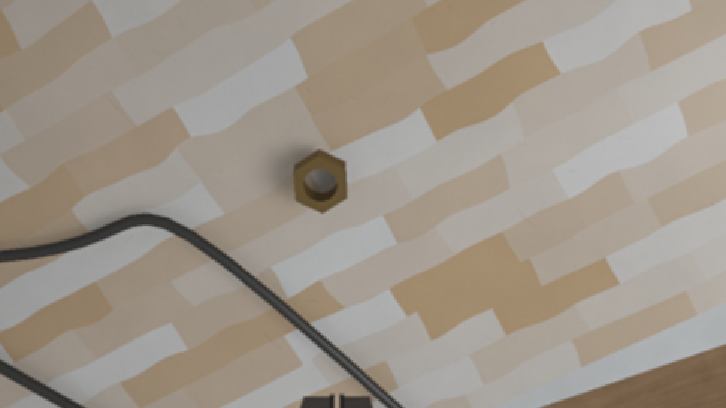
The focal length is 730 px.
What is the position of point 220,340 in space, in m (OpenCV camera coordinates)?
(-0.078, 0.075, 0.402)

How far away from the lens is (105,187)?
1.213 feet

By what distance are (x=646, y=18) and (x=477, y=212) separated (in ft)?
0.40

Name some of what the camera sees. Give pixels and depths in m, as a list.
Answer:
- nut [312, 196]: 0.365 m

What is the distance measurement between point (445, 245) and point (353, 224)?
0.164 feet

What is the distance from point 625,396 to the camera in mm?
1419

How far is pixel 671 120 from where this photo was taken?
365mm

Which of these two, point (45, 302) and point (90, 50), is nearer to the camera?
point (90, 50)

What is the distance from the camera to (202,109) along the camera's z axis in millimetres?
357

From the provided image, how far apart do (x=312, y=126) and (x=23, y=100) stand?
0.465ft

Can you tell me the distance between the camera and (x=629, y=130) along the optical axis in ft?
1.20

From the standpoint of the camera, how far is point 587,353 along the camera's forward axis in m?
0.41

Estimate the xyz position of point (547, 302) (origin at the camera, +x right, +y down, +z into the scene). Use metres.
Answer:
(0.099, 0.053, 0.398)

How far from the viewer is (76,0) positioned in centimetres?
33.8

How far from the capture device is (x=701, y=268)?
15.49 inches

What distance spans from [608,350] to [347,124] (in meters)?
0.19

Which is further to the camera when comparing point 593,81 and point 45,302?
point 45,302
